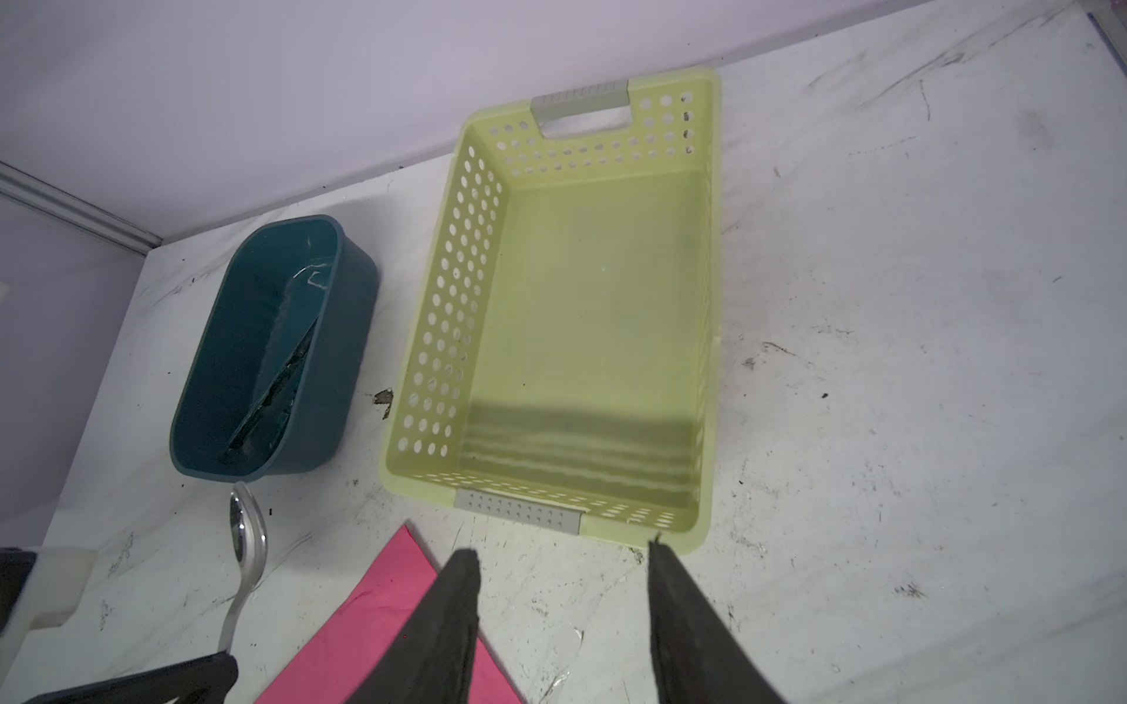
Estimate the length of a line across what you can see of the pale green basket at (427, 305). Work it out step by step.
Real size: about 29.1 cm
Edges: (542, 526), (593, 94)
Apparent size = sqrt((593 - 542)^2 + (526 - 94)^2) = 435 px
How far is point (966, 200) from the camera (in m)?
0.271
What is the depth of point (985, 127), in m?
0.281
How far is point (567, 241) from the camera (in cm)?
36.6
